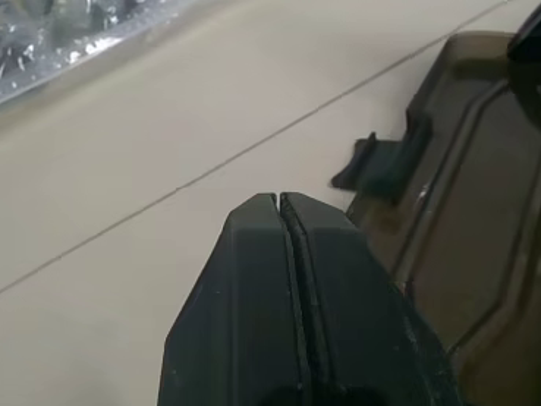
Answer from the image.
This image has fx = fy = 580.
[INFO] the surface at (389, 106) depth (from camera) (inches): 11.0
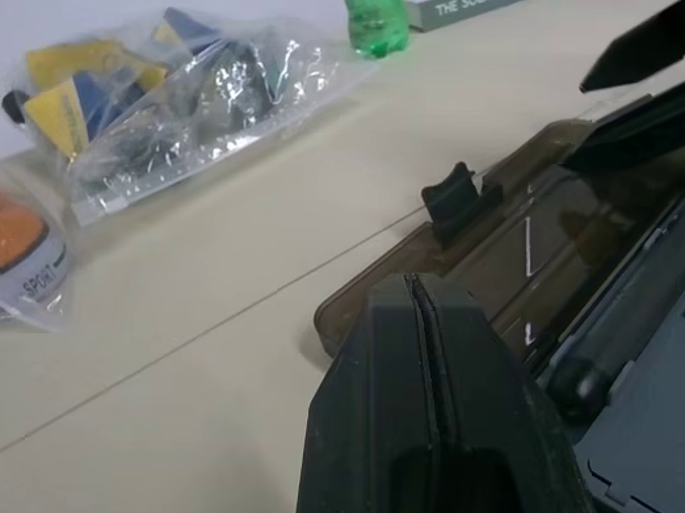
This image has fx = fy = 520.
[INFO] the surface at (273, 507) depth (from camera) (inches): 6.5
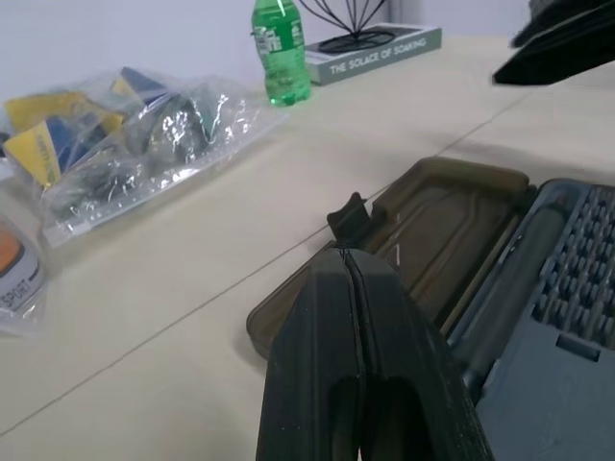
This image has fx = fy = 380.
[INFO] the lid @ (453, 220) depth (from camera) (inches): 9.6
